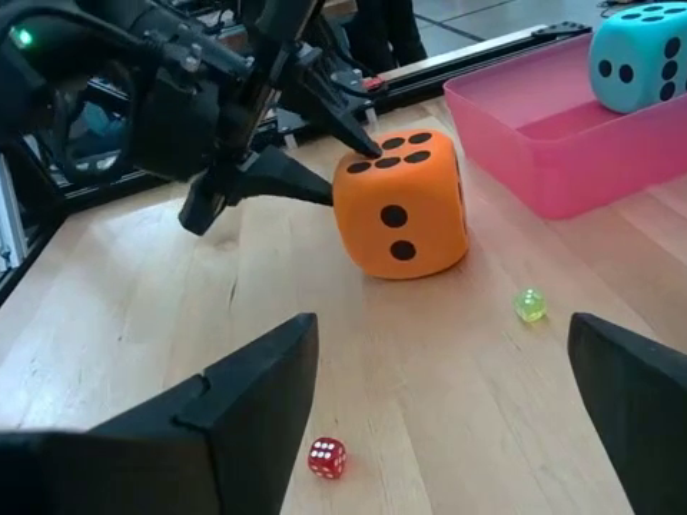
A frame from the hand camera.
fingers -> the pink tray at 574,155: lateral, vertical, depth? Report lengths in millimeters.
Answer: right by 102, up by 8 and forward by 219
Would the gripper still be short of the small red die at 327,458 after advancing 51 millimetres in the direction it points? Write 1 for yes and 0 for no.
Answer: 1
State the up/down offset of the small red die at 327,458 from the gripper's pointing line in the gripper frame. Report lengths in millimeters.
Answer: down by 110
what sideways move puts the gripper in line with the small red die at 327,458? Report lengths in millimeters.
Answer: left by 48
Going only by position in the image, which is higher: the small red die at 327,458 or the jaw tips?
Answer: the jaw tips
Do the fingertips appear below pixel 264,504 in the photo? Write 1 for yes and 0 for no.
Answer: 0
